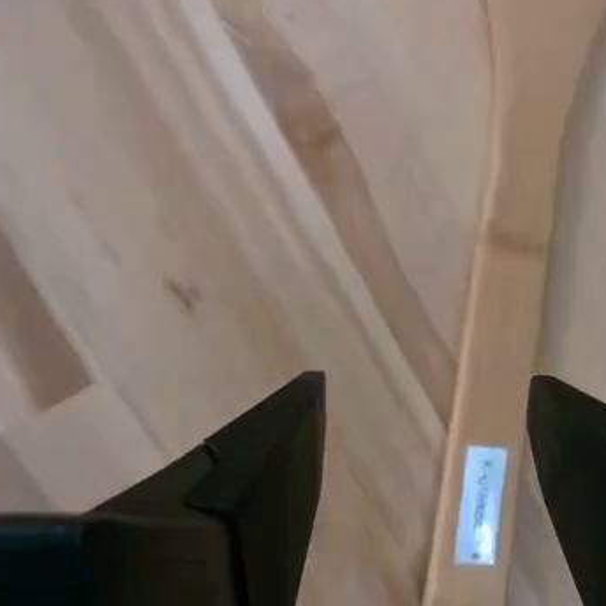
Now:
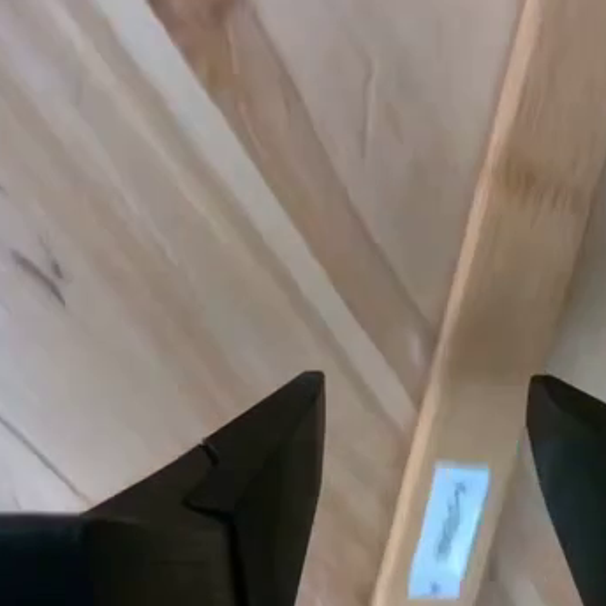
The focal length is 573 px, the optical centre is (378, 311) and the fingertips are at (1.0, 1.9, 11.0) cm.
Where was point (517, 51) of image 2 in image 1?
[496, 168]
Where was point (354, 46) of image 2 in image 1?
[403, 164]
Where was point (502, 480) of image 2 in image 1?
[517, 462]
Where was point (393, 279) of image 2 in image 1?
[424, 313]
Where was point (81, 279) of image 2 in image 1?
[208, 299]
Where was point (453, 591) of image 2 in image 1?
[489, 557]
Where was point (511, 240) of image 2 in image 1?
[498, 283]
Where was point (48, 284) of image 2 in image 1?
[185, 302]
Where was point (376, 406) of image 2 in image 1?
[408, 404]
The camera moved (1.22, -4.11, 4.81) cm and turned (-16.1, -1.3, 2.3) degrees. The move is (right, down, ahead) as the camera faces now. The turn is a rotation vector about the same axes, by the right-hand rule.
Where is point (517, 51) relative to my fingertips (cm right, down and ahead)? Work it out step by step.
In image 1: (496, 168)
Lens distortion: small
Without the rotation = (496, 168) rotated by (16.1, 1.3, -2.3) degrees = (515, -28)
Parallax in y = -28 - 51 = -79 px
Pixels from centre = -28 - 311 = -339 px
Depth = (focal length * move down - pixels from centre * move ahead) / parallax = (573 * (-4.11) - (-339) * 4.81) / (-79) = (-2355.03 - (-1630.59)) / (-79) = -724.44 / (-79) = 9.2 cm
Right of the camera = (x - centre x) * depth / focal length = (517 - 378) * 9.2 / 573 = 2.2 cm
Down from the camera = (y - centre y) * depth / focal length = (51 - 311) * 9.2 / 573 = -4.2 cm
Offset = (right, down, depth) - fingertips = (2.2, -4.2, 9.2) - (1.0, 1.9, 11.0) = (1.2, -6.1, -1.8) cm
Between the fingers? no
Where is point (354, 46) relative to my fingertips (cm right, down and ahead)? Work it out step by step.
In image 1: (403, 164)
Lens distortion: small
Without the rotation = (403, 164) rotated by (16.1, 1.3, -2.3) degrees = (410, -28)
Parallax in y = -28 - 46 = -74 px
Pixels from centre = -28 - 311 = -339 px
Depth = (focal length * move down - pixels from centre * move ahead) / parallax = (573 * (-4.11) - (-339) * 4.81) / (-74) = (-2355.03 - (-1630.59)) / (-74) = -724.44 / (-74) = 9.8 cm
Right of the camera = (x - centre x) * depth / focal length = (354 - 378) * 9.8 / 573 = -0.4 cm
Down from the camera = (y - centre y) * depth / focal length = (46 - 311) * 9.8 / 573 = -4.5 cm
Offset = (right, down, depth) - fingertips = (-0.4, -4.5, 9.8) - (1.0, 1.9, 11.0) = (-1.4, -6.4, -1.2) cm
Between the fingers? no
